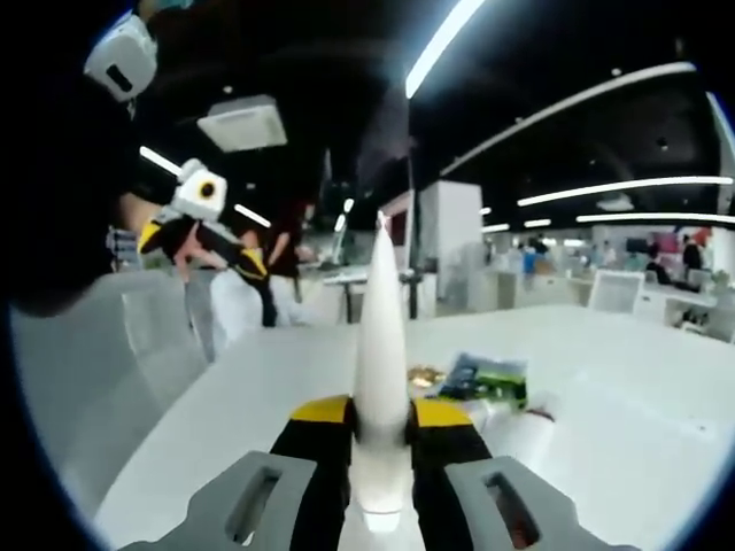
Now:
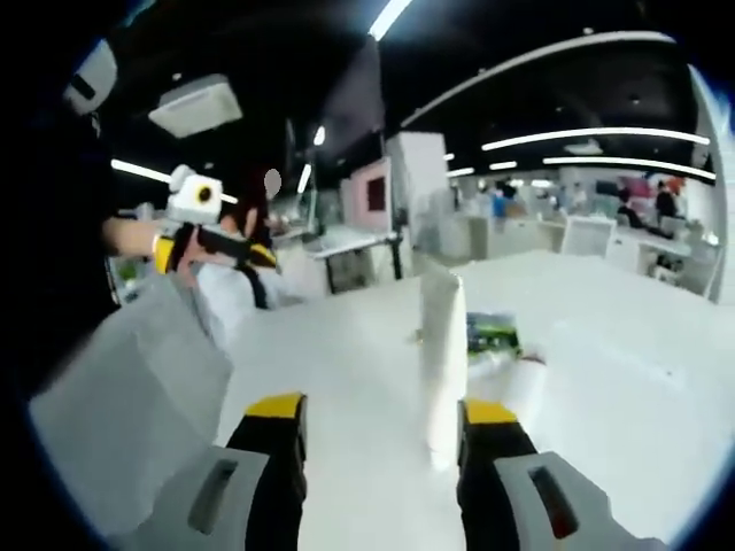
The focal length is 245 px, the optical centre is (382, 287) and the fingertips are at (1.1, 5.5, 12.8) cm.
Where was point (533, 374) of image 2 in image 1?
[538, 430]
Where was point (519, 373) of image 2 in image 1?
[520, 427]
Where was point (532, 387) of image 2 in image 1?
[535, 442]
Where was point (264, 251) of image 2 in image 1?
[256, 259]
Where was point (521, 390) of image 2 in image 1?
[522, 445]
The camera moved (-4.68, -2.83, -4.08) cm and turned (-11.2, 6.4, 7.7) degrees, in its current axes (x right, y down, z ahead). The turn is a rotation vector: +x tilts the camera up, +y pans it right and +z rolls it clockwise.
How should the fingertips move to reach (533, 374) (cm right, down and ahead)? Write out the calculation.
Match in image 1: (538, 430)
Lens distortion: large, but it mostly cancels out here
With the camera's turn undone = (538, 430) rotated by (11.2, -6.4, -7.7) degrees = (504, 349)
Parallax in x = 504 − 533 = -29 px
Pixels from centre = 504 − 382 = 122 px
Depth = (focal length × move right − pixels from centre × move ahead) ÷ parallax = (245 × (-4.68) − 122 × (-4.08)) ÷ (-29) = (-1146.6 − (-497.76)) ÷ (-29) = -648.84 ÷ (-29) = 22.4 cm
Right of the camera ≈ 16.9 cm
Down from the camera ≈ 9.8 cm
Offset = (right, down, depth) − fingertips = (16.9, 9.8, 22.4) − (1.1, 5.5, 12.8) = (15.8, 4.3, 9.6) cm
Between the fingers? no
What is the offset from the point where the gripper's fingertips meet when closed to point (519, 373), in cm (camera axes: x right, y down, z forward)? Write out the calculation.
Match in image 1: (520, 427)
Lens distortion: large, but it mostly cancels out here
With the camera's turn undone = (520, 427) rotated by (11.2, -6.4, -7.7) degrees = (489, 349)
Parallax in x = 489 − 519 = -30 px
Pixels from centre = 489 − 382 = 107 px
Depth = (focal length × move right − pixels from centre × move ahead) ÷ parallax = (245 × (-4.68) − 107 × (-4.08)) ÷ (-30) = (-1146.6 − (-436.56)) ÷ (-30) = -710.04 ÷ (-30) = 23.7 cm
Right of the camera ≈ 15.7 cm
Down from the camera ≈ 9.9 cm
Offset = (right, down, depth) − fingertips = (15.7, 9.9, 23.7) − (1.1, 5.5, 12.8) = (14.6, 4.4, 10.9) cm
Between the fingers? no
